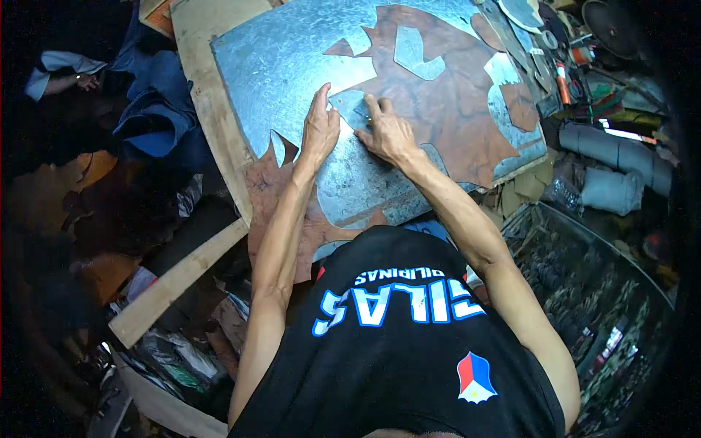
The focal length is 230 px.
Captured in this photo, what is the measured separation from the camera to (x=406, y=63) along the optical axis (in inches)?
15.70

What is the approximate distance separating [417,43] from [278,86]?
0.34 m

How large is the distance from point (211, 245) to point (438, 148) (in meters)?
0.51

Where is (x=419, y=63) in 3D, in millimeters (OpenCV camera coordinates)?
(173, -356, 400)

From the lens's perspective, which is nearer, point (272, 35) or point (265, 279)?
point (265, 279)

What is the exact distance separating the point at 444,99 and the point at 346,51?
24.7 cm

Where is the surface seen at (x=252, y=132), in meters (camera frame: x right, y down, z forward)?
(-0.199, -0.188, 0.432)

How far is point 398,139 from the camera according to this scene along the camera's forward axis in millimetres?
358

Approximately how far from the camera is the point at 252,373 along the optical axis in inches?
7.66

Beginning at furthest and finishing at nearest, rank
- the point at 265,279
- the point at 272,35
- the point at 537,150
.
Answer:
the point at 537,150 → the point at 272,35 → the point at 265,279

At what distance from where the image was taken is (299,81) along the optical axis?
0.41 meters

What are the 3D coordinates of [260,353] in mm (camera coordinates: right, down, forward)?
(-99, 158, 219)

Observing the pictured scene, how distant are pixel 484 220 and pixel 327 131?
11.53 inches

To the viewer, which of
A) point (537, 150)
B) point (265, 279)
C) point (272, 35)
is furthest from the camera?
point (537, 150)

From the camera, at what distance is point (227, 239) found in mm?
400

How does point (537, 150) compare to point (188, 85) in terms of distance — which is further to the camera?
point (537, 150)

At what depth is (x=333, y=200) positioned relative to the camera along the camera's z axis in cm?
47.8

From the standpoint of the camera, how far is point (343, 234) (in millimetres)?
485

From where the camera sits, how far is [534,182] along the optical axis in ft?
4.07

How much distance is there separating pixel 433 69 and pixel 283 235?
19.00 inches

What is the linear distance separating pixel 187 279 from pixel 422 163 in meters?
0.41

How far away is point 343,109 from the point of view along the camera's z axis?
0.43 m
